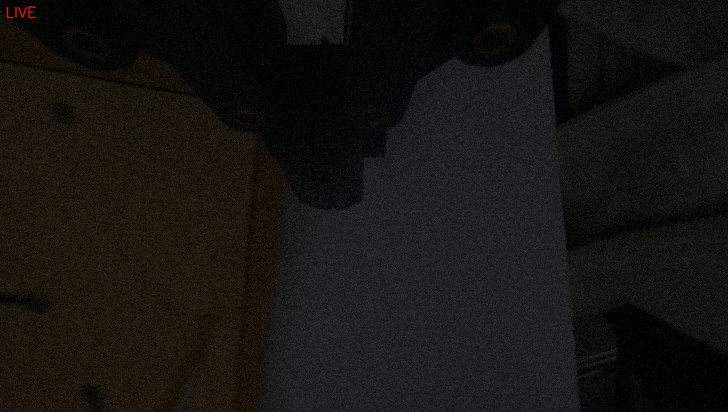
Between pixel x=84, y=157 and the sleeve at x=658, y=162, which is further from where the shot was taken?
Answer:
sleeve at x=658, y=162
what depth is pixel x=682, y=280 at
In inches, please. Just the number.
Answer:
6.5
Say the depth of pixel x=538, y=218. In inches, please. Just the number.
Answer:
6.0
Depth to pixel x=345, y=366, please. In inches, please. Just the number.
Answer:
6.9
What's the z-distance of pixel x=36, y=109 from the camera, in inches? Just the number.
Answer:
3.6
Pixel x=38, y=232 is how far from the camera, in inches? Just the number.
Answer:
4.1
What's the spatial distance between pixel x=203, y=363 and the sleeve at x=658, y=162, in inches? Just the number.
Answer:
7.6
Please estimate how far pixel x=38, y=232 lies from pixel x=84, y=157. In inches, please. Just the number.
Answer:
1.2
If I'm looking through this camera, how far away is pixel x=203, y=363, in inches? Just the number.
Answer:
5.3
